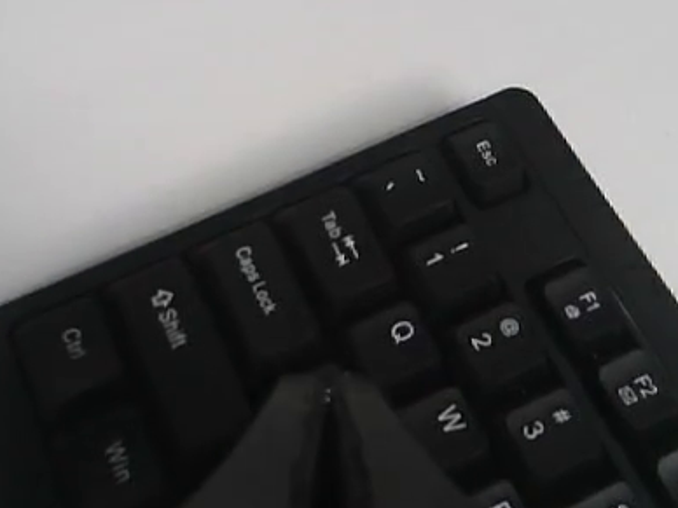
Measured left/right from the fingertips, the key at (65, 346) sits 5 cm left.
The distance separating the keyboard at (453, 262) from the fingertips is 7 cm.
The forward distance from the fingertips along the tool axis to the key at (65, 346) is 5 cm.
